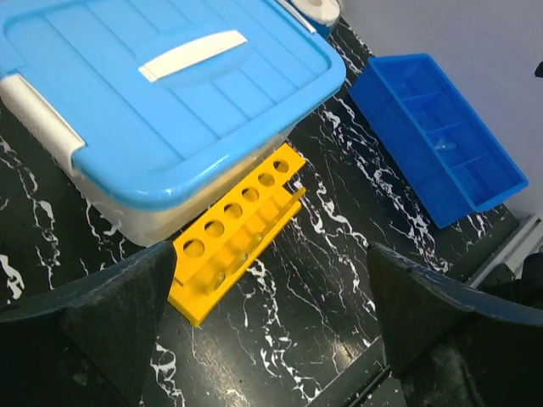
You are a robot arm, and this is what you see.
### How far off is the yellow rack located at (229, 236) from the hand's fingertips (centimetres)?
21.6

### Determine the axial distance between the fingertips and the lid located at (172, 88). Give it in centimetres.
20.1

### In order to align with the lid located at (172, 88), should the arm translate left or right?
left

